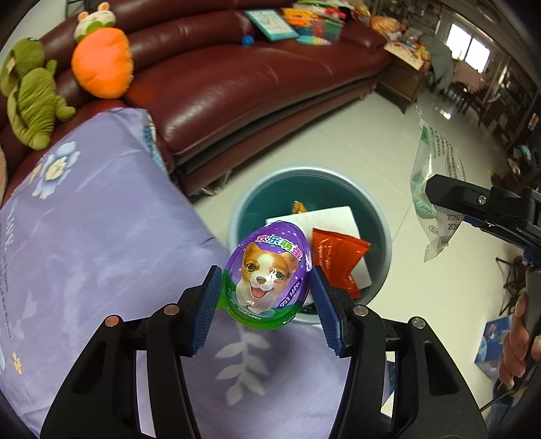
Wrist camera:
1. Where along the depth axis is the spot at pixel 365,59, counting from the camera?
around 85.6 cm
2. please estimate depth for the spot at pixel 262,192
around 31.0 cm
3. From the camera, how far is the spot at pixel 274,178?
around 31.0 cm
